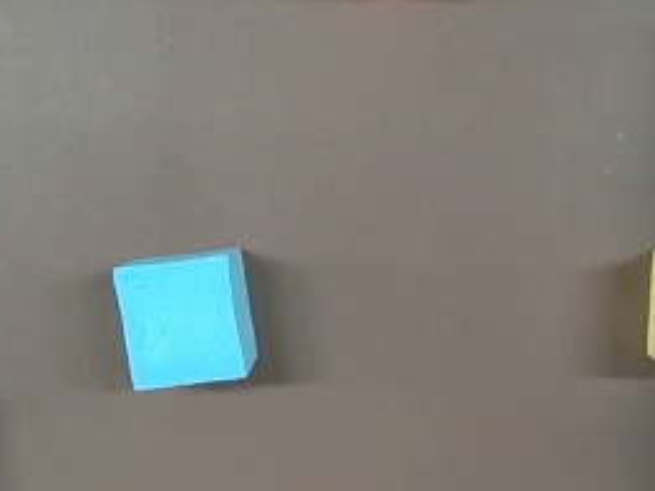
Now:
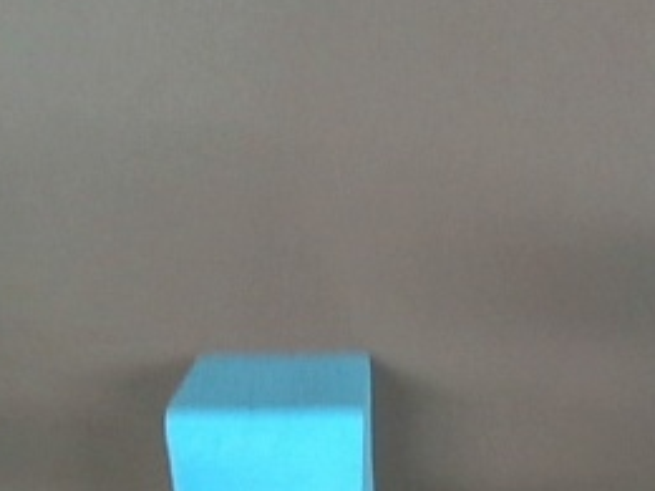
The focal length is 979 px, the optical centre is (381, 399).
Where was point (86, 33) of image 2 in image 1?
[51, 69]
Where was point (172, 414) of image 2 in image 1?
[116, 268]
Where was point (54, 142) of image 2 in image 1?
[35, 135]
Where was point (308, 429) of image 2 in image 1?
[197, 268]
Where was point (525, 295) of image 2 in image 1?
[331, 198]
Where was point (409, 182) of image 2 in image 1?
[251, 136]
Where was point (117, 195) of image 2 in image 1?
[76, 163]
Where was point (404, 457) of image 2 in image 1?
[271, 312]
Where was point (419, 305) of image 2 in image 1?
[267, 212]
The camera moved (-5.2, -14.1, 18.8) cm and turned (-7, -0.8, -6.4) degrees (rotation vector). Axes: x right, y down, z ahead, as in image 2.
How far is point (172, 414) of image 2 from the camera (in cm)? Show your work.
In image 1: (116, 268)
Lens distortion: small
With the camera's turn undone = (116, 268) rotated by (7, 0.8, 6.4) degrees = (147, 116)
Parallax in y = 116 − 414 = -298 px
Pixels from centre = 116 − 399 = -283 px
Depth = (focal length × move down − pixels from centre × move ahead) / parallax = (979 × (-14.1) − (-283) × 18.8) / (-298) = (-13803.9 − (-5320.4)) / (-298) = -8483.5 / (-298) = 28.5 cm
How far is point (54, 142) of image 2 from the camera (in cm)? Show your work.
In image 1: (35, 135)
Lens distortion: small
With the camera's turn undone = (35, 135) rotated by (7, 0.8, 6.4) degrees = (75, -35)
Parallax in y = -35 − 142 = -177 px
Pixels from centre = -35 − 399 = -434 px
Depth = (focal length × move down − pixels from centre × move ahead) / parallax = (979 × (-14.1) − (-434) × 18.8) / (-177) = (-13803.9 − (-8159.2)) / (-177) = -5644.7 / (-177) = 31.9 cm
